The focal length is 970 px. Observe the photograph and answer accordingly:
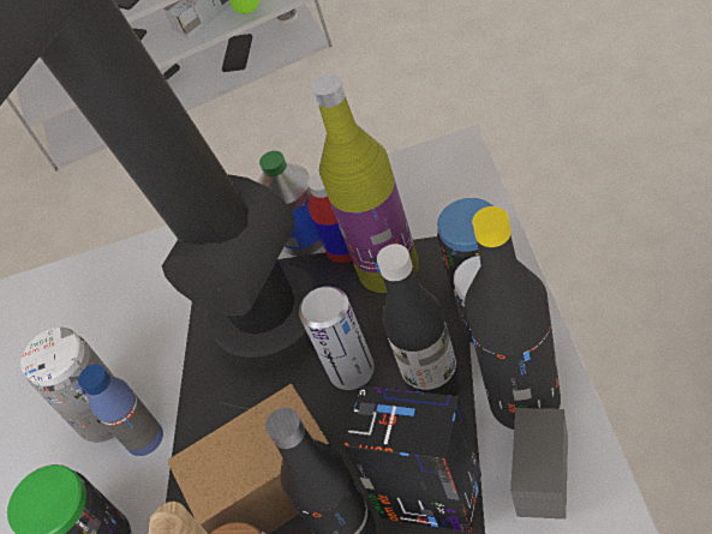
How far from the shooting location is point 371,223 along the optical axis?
1060 millimetres

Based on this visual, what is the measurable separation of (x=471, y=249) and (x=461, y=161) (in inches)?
9.71

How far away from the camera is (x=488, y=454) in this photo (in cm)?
100.5

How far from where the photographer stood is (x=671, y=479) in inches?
68.70

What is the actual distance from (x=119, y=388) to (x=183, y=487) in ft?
0.455

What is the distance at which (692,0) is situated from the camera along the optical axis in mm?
2485

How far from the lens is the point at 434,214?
121.9cm

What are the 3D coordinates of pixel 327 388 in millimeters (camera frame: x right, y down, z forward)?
(-33, 137, 1098)

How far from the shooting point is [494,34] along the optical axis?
101.65 inches

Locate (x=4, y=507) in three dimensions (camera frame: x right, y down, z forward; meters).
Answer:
(-0.400, 0.273, 1.103)

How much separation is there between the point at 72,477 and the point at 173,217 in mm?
275

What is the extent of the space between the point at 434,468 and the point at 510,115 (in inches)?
65.22

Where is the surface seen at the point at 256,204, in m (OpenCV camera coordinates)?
(-0.106, -0.066, 1.029)

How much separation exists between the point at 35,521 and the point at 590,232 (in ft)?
4.830

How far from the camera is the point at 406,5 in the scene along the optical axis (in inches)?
107.92

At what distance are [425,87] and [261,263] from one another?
5.218 feet

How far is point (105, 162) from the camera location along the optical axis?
2630 mm

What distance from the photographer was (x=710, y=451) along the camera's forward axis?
175.9 centimetres
